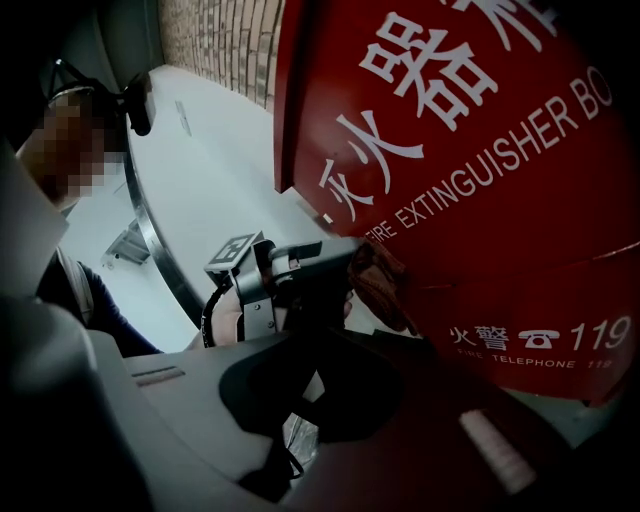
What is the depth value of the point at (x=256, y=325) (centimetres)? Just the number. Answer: 11.5
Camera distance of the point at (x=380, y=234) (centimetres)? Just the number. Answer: 15.3
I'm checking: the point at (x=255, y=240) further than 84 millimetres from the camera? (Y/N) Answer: Y
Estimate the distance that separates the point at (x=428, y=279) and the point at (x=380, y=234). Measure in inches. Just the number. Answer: 2.9
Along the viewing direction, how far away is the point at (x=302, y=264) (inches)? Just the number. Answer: 5.7
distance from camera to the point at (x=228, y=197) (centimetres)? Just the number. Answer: 46.0
